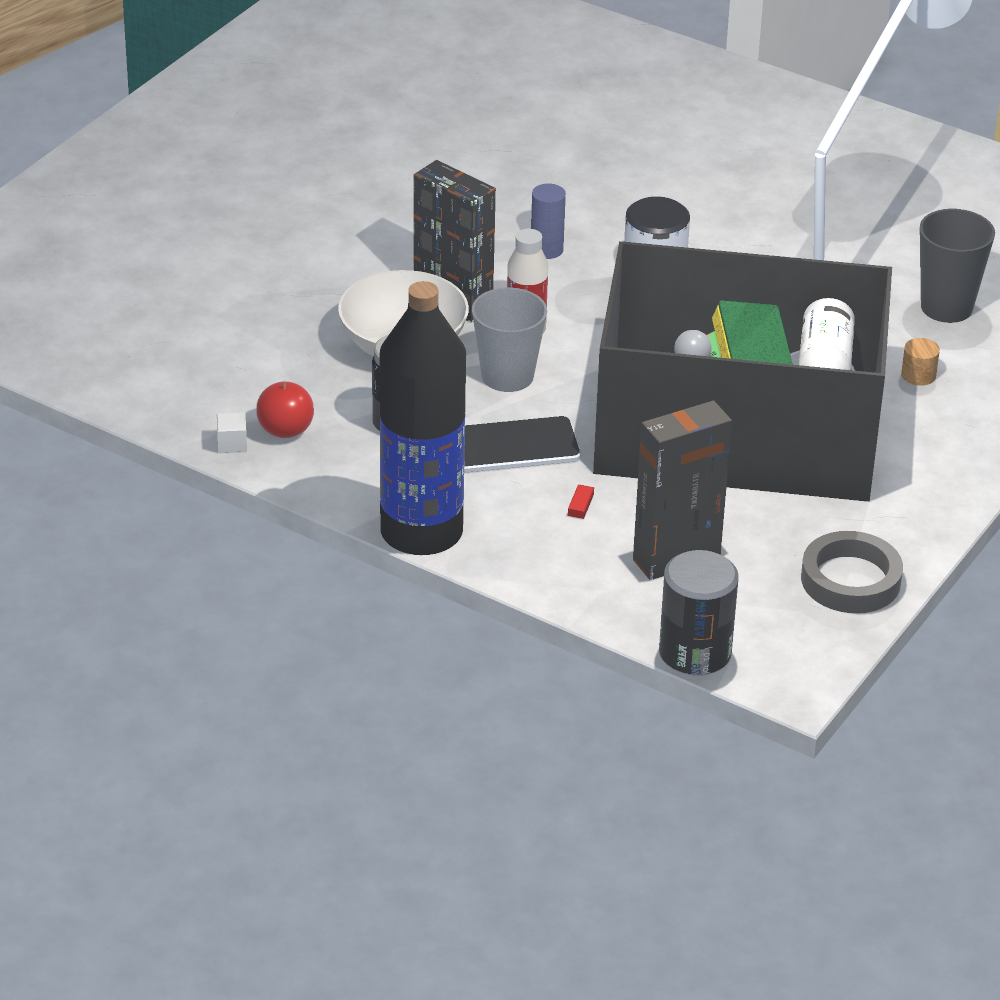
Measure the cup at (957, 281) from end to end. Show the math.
Physical size: about 12.9 cm
Edge pixels: (957, 209), (957, 321)
Size in pixels = 321 - 209 = 112 px
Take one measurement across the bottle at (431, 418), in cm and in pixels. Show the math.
Physical size: about 8.6 cm
Edge pixels: (380, 418), (464, 418)
Size in pixels = 464 - 380 = 84 px
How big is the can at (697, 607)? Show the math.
Physical size: about 12.6 cm
Edge pixels: (692, 674), (703, 550)
Size in pixels = sqrt((703 - 692)^2 + (674 - 550)^2) = 124 px
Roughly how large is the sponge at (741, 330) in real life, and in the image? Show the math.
Physical size: about 7.6 cm
Edge pixels: (714, 328), (784, 334)
Size in pixels = sqrt((784 - 714)^2 + (334 - 328)^2) = 70 px
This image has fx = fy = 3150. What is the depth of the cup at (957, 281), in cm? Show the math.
Distance from the camera = focal length * physical size / size in pixels = 3150 * 12.9 / 112 = 362.8 cm
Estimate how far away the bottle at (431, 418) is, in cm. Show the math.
Distance from the camera = focal length * physical size / size in pixels = 3150 * 8.6 / 84 = 322.5 cm
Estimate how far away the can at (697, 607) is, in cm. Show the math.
Distance from the camera = focal length * physical size / size in pixels = 3150 * 12.6 / 124 = 320.1 cm
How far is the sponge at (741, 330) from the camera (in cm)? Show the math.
Distance from the camera = focal length * physical size / size in pixels = 3150 * 7.6 / 70 = 342.0 cm
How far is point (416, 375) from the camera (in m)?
3.166
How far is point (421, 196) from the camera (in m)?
3.580
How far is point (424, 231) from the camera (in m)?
3.607
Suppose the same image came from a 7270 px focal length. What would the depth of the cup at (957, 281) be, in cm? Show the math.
Distance from the camera = focal length * physical size / size in pixels = 7270 * 12.9 / 112 = 837.3 cm
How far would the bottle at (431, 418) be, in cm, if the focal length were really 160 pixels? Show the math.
Distance from the camera = focal length * physical size / size in pixels = 160 * 8.6 / 84 = 16.4 cm
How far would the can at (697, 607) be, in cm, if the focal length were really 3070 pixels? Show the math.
Distance from the camera = focal length * physical size / size in pixels = 3070 * 12.6 / 124 = 312.0 cm
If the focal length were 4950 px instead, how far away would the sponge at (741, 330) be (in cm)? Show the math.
Distance from the camera = focal length * physical size / size in pixels = 4950 * 7.6 / 70 = 537.4 cm
